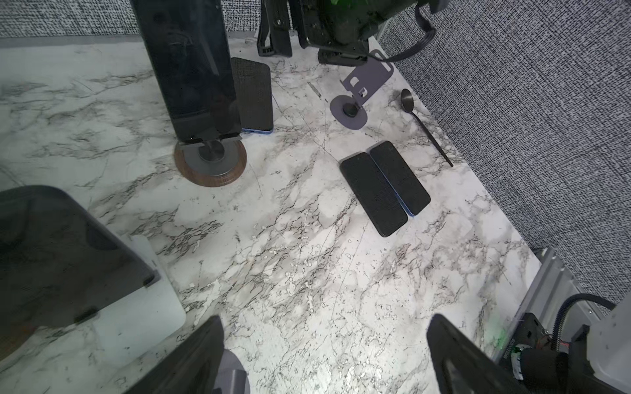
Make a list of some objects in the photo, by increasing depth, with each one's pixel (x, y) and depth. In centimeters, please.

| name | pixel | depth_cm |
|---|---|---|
| black smartphone | [252, 79] | 39.5 |
| black smartphone | [374, 192] | 39.6 |
| black smartphone | [413, 197] | 42.6 |
| black spoon | [406, 98] | 53.0 |

